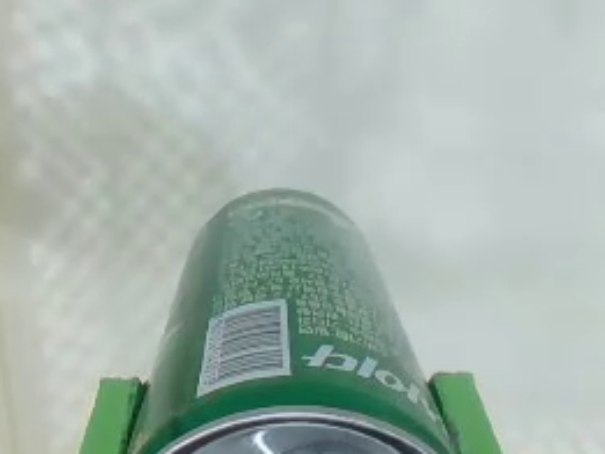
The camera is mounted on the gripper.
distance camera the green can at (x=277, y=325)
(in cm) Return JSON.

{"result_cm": 12.8}

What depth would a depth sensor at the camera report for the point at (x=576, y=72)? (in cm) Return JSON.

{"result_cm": 25.9}

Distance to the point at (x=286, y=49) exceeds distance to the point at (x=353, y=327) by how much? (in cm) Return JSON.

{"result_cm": 12.1}

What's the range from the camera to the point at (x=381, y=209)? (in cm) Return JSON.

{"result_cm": 26.5}

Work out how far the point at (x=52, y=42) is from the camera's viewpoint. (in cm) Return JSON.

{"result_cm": 24.5}

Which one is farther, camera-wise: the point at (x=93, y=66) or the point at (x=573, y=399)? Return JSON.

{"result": "point at (x=573, y=399)"}

